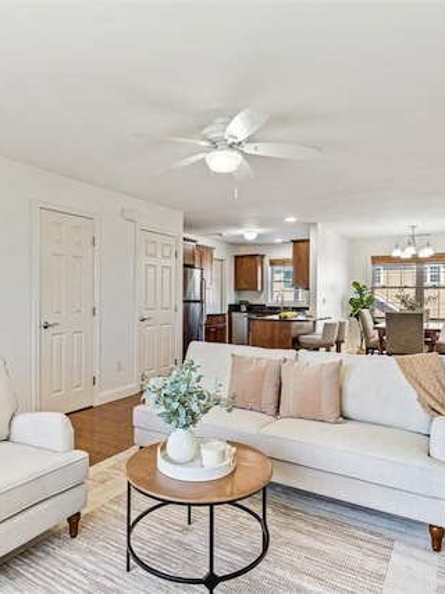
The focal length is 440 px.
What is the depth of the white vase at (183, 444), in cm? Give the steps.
Endpoints: (181, 428), (181, 464)
Physical span ≈ 16.2 cm
Apparent span = 464 − 428 = 36 px
Depth = focal length × physical span / apparent span = 440 × 16.2 / 36 = 198.0 cm
